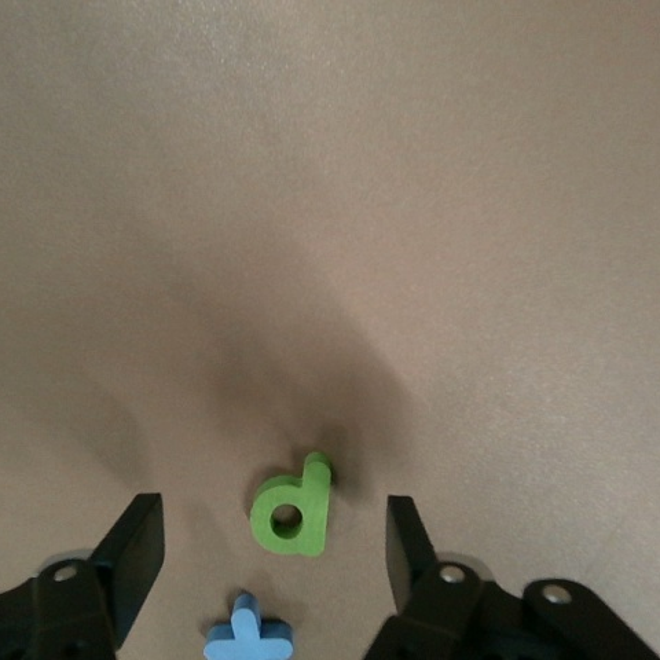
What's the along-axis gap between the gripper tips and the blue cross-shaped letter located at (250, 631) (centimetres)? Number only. 0.9
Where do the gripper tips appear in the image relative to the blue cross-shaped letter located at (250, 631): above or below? above
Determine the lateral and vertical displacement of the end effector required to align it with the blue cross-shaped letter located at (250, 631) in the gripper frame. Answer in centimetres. 0.8 left, 3.7 down
